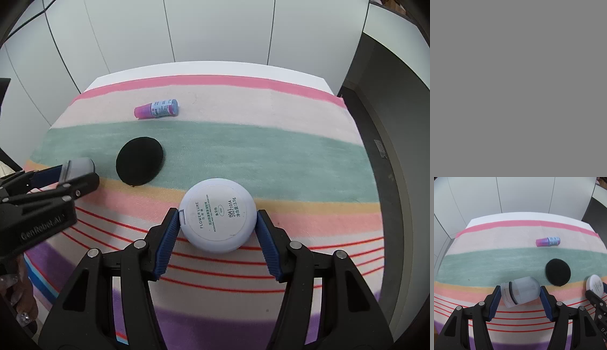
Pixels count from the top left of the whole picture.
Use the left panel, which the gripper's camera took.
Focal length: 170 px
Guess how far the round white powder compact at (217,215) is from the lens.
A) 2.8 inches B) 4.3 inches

B)

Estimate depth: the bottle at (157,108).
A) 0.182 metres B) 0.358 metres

A)

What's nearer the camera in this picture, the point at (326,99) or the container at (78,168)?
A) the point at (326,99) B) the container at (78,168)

B)

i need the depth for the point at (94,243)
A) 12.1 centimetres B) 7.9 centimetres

A)

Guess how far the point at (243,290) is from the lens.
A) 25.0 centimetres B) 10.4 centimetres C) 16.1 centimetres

B)

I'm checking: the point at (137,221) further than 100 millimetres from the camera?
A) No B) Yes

B)

